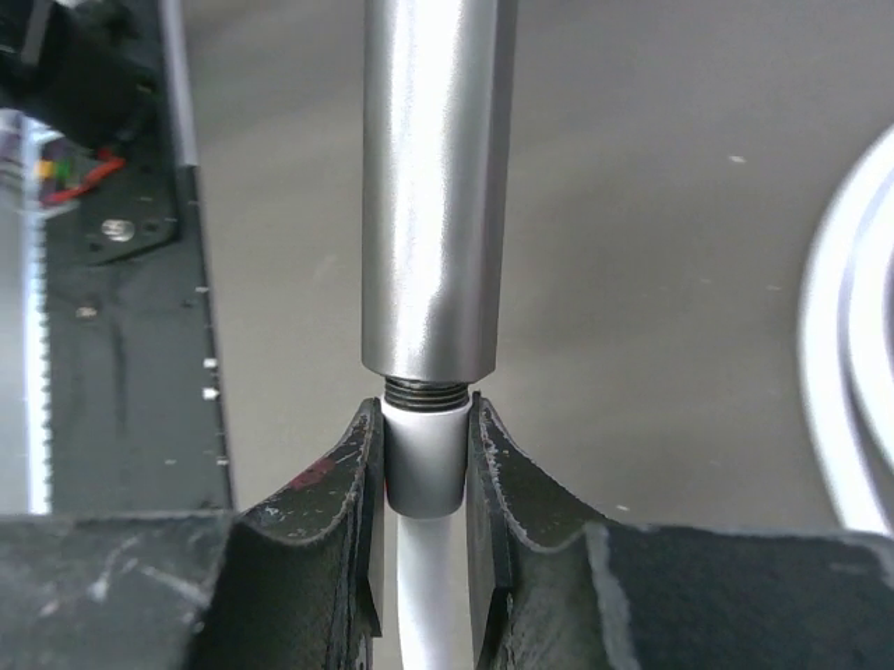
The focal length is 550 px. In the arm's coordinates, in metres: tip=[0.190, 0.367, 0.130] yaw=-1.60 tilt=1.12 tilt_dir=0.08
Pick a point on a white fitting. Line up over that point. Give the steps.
White fitting: at (423, 440)
Where the gripper would land: (433, 413)
Error right in the picture: about 0.004 m
Error up in the picture: about -0.009 m
Picture right, in the arm's axes = (cos(yaw), sin(yaw)) = (cos(-1.60), sin(-1.60)) = (-0.029, -1.000)
Picture up, in the arm's axes = (-sin(yaw), cos(yaw)) = (1.000, -0.029)
Move = error right * picture right + error up * picture up = 0.004 * (-0.029, -1.000) + (-0.009) * (1.000, -0.029) = (-0.009, -0.004) m
New position = tip + move = (0.190, 0.367) + (-0.009, -0.004) = (0.181, 0.363) m
Length of the move = sqrt((-0.009)^2 + (-0.004)^2) = 0.010 m
Already lined up (within 0.02 m)? 0.010 < 0.02, so yes
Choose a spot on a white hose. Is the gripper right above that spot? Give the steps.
White hose: at (843, 328)
Where the gripper would land: (433, 413)
Error right in the picture: about 0.145 m
Error up in the picture: about 0.040 m
Picture right, in the arm's axes = (cos(yaw), sin(yaw)) = (cos(-1.60), sin(-1.60)) = (-0.029, -1.000)
Picture up, in the arm's axes = (-sin(yaw), cos(yaw)) = (1.000, -0.029)
Move = error right * picture right + error up * picture up = 0.145 * (-0.029, -1.000) + 0.040 * (1.000, -0.029) = (0.036, -0.146) m
New position = tip + move = (0.190, 0.367) + (0.036, -0.146) = (0.226, 0.221) m
Length of the move = sqrt(0.036^2 + (-0.146)^2) = 0.150 m
Lined up (within 0.02 m)? 0.150 >= 0.02, so no
